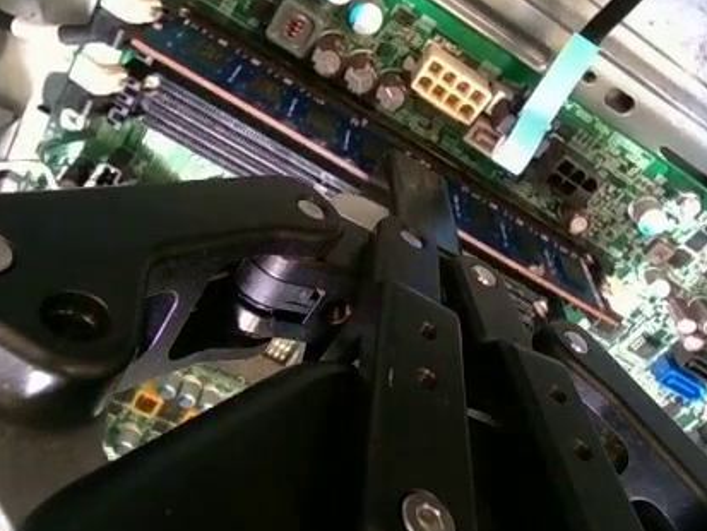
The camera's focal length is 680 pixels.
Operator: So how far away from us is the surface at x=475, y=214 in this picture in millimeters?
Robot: It's 169 millimeters away.
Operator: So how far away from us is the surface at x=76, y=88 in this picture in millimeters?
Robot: It's 163 millimeters away.
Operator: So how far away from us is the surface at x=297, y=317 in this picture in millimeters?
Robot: It's 111 millimeters away.
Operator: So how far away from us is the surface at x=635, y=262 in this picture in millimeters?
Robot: It's 200 millimeters away.
